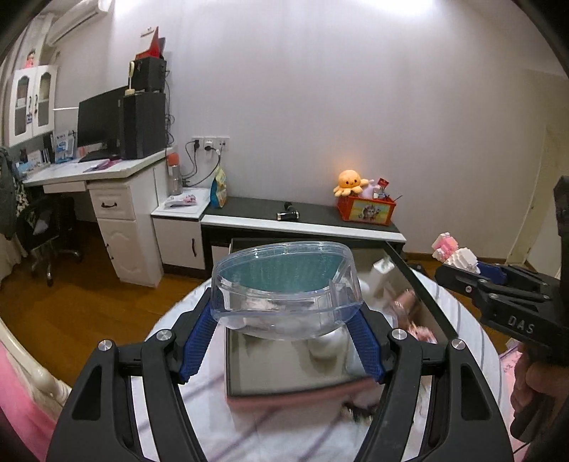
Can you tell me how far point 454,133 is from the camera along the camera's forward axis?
3.691ft

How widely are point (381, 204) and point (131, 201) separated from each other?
1356 mm

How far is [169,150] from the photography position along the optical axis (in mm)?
1166

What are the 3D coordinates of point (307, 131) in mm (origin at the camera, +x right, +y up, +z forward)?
(168, 613, 1210)

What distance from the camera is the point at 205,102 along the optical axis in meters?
1.10

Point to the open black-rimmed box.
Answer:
(423, 284)

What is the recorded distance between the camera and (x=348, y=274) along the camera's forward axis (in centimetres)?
9.3

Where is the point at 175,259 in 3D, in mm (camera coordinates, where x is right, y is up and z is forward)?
(-629, -154, 1219)

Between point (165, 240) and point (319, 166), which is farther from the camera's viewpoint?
point (319, 166)

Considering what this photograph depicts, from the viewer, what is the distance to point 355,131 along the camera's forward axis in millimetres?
1199

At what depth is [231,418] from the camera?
6.16 inches

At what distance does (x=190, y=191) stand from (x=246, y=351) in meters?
1.26

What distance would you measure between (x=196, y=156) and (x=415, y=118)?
1481 mm

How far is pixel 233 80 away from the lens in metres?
1.04

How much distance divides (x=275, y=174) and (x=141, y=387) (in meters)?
1.31

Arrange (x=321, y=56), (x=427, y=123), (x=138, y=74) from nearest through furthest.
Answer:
(x=138, y=74) < (x=321, y=56) < (x=427, y=123)

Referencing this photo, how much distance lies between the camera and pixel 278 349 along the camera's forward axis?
0.24 meters

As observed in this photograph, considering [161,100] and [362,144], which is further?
[362,144]

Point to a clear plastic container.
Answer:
(285,288)
